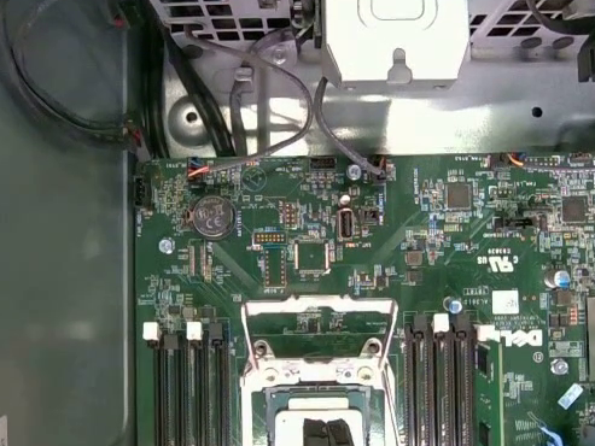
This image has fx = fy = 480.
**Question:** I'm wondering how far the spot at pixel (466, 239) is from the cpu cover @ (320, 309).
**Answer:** 8.1 cm

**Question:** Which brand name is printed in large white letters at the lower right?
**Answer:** The large white letters spell Dell.

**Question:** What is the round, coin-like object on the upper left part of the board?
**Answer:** It is a coin cell battery.

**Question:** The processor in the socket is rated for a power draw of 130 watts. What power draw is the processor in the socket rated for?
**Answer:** 130 watts

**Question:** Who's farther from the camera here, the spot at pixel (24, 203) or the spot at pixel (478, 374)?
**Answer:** The spot at pixel (478, 374)

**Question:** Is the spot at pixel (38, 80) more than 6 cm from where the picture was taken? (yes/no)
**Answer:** Yes

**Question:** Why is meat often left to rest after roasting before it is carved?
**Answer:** Resting helps the meat hold on to its juices when it is cut.

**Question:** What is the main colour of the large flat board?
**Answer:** Green

